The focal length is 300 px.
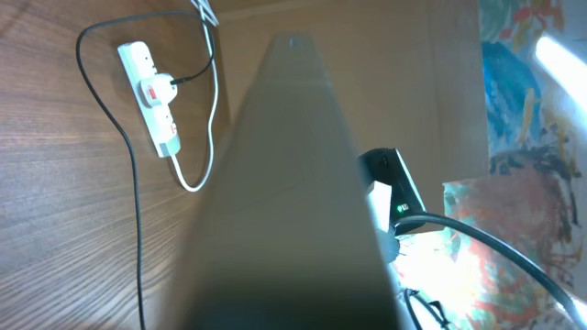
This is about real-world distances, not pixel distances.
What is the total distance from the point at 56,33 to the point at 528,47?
272.7 cm

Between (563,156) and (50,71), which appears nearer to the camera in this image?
(50,71)

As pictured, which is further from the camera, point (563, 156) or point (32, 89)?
point (563, 156)

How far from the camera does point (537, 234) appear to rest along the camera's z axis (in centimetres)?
229.5

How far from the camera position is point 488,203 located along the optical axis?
2326mm

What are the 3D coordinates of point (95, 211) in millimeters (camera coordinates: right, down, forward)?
(-271, 62, 404)

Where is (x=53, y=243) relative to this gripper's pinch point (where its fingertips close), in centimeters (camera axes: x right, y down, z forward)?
(-27.7, 5.6, 24.4)

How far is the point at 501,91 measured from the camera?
218.4 cm

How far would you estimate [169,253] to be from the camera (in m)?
0.560

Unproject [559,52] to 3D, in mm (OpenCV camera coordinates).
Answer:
(1780, -761, 1977)

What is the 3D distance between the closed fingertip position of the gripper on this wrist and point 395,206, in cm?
14.9

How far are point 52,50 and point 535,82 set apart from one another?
2.753 meters

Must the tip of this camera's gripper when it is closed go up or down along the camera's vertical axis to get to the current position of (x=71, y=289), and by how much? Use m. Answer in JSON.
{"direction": "down", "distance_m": 0.116}

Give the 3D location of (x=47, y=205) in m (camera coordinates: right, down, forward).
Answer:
(-0.283, 0.046, 0.337)

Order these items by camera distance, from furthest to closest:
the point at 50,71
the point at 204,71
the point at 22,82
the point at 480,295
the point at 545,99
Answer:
1. the point at 480,295
2. the point at 545,99
3. the point at 204,71
4. the point at 50,71
5. the point at 22,82

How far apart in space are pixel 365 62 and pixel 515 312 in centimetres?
264.3

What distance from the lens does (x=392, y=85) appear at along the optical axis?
902mm

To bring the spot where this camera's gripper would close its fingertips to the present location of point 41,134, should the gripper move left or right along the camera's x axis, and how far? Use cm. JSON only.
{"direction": "left", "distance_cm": 29.1}

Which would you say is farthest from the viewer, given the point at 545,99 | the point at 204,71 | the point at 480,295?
the point at 480,295

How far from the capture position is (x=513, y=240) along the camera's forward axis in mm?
2333

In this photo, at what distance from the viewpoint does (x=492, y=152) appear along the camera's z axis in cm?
226.5

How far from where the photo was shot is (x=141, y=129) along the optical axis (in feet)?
1.702

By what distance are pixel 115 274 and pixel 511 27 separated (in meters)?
2.732

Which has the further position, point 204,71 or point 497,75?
point 497,75

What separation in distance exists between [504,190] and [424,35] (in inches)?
78.15

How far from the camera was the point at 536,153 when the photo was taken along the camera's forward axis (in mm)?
2217

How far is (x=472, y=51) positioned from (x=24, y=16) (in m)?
0.991
